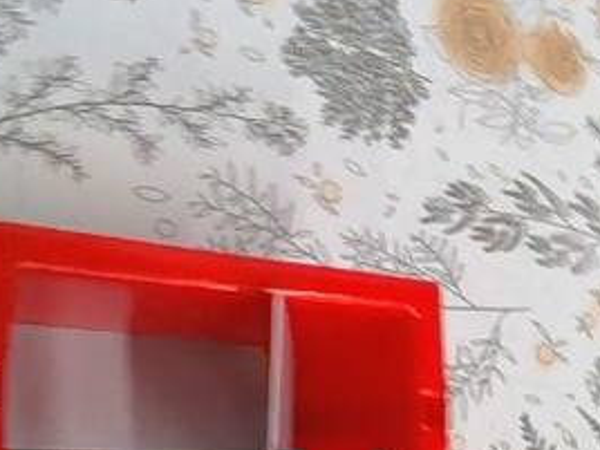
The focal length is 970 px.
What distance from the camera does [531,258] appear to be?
0.373 m

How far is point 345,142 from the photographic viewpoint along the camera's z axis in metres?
0.345

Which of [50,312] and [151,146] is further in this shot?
[151,146]

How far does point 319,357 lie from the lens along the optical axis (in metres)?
0.251

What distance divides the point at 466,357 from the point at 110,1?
0.560 feet

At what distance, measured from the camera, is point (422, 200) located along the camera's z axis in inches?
13.95

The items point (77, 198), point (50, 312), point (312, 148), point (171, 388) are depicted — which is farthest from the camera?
point (312, 148)

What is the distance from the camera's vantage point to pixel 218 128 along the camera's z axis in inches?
12.68

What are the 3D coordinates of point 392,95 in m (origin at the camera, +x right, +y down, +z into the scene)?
(0.034, -0.046, 0.360)

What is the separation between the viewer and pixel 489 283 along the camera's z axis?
36.1 centimetres

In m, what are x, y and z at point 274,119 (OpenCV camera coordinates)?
(-0.008, -0.034, 0.333)

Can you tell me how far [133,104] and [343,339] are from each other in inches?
4.36

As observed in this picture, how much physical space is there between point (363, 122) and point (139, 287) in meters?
0.149

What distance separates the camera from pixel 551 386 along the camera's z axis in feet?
1.193

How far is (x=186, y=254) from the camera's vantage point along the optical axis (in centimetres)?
22.6

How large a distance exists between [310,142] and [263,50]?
0.113 feet

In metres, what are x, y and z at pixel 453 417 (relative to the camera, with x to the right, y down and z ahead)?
(0.055, 0.069, 0.339)

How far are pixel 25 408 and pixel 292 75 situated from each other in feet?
0.496

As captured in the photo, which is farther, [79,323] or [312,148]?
[312,148]

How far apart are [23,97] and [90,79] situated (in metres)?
0.022

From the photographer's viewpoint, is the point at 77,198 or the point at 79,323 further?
the point at 77,198

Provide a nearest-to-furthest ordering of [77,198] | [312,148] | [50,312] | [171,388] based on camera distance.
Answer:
[50,312], [171,388], [77,198], [312,148]

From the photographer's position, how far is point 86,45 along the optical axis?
12.09 inches
